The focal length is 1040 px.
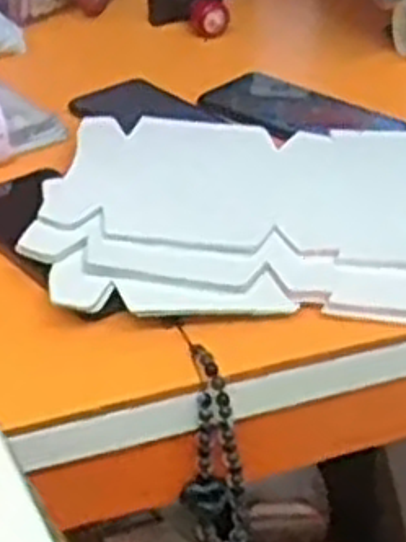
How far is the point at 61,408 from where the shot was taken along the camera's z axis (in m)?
0.56

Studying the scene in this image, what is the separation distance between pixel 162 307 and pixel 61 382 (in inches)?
2.75

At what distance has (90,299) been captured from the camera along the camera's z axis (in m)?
0.58

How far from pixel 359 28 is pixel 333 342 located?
64.1 centimetres

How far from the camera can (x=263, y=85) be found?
2.768 feet

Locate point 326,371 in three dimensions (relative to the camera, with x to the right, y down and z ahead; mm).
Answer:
(68, 55, 570)

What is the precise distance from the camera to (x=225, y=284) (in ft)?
1.98

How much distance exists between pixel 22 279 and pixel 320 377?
192mm

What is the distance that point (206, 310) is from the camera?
58.7cm

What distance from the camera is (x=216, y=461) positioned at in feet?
1.86

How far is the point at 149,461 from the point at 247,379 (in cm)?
7.9

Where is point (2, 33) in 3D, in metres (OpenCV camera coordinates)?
(-0.182, -0.215, 0.948)

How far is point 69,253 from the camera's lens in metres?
0.62

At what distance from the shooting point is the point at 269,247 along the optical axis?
0.63 metres

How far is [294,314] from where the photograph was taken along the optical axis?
1.939 ft

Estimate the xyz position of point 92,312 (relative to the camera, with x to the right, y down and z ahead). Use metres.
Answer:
(-0.061, 0.023, 0.578)
